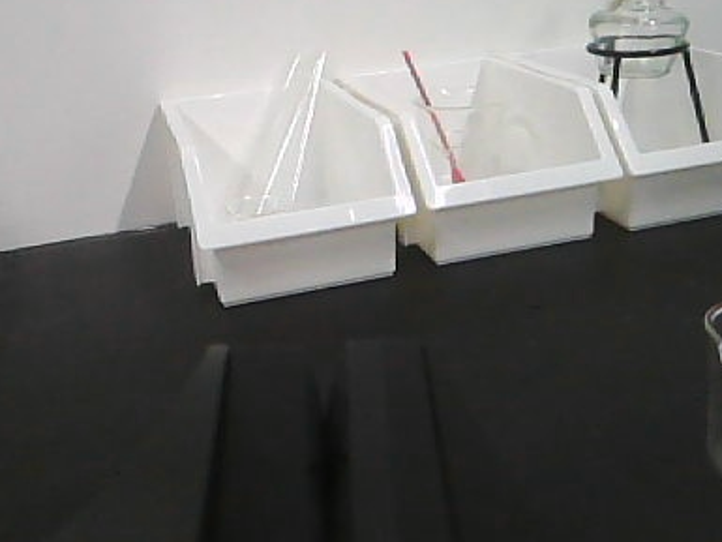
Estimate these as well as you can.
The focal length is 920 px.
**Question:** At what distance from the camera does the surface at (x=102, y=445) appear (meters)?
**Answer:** Approximately 0.507 meters.

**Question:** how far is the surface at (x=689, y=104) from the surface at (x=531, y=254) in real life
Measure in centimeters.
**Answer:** Close to 22.8 centimeters.

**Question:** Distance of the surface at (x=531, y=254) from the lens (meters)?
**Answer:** That's 0.705 meters.

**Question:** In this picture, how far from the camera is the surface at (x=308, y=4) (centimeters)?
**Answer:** I'd estimate 80.5 centimeters.

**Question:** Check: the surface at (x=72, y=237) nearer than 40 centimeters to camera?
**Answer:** no

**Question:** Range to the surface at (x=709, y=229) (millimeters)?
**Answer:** Its depth is about 724 millimeters.

